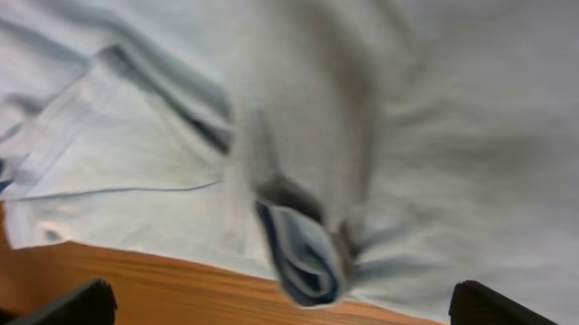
Please verify whether the lens is less than 0.09m from the point at (422, 36). Yes or no? No.
The point at (517, 252) vs the point at (115, 196), which is nearer the lens? Reply in plain English. Of the point at (115, 196) and the point at (517, 252), the one nearer the lens is the point at (517, 252).
Give the 3D distance separating the point at (422, 36) and the point at (115, 196). Reply in plain English. A string stretched from the point at (422, 36) to the point at (115, 196) would measure 0.217m.
The point at (352, 91) or the point at (280, 189): which one is nearer the camera? Reply in plain English. Comparing the point at (352, 91) and the point at (280, 189), the smaller distance from the camera belongs to the point at (352, 91).
